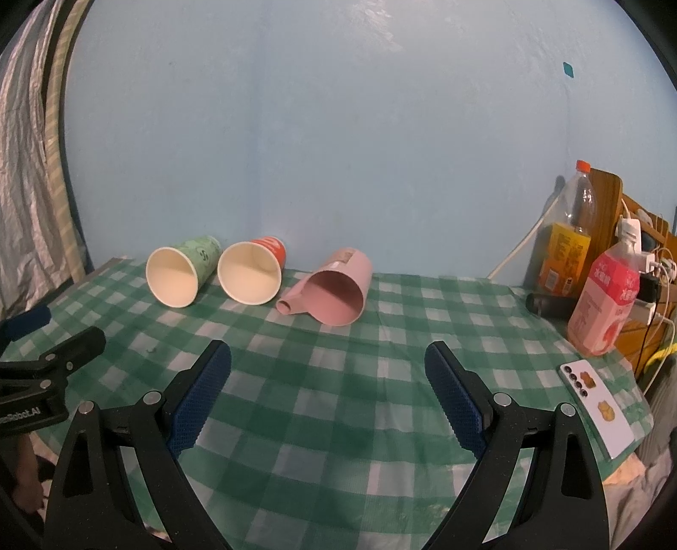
Looking through the camera, the spot at (526, 326) is about 31 centimeters away.
The range from the camera to the spot at (395, 173) is 37 centimeters.
In this image, the depth of the spot at (380, 329) is roughly 31 centimeters.
Between the spot at (282, 341) and the spot at (247, 107), the one closer to the camera is the spot at (282, 341).
From where the picture was taken, the spot at (369, 329) is about 31 centimeters away.
The spot at (154, 101) sits 31 centimeters from the camera.
The vector from the spot at (526, 326) to the spot at (247, 107) has a length of 54 centimeters.
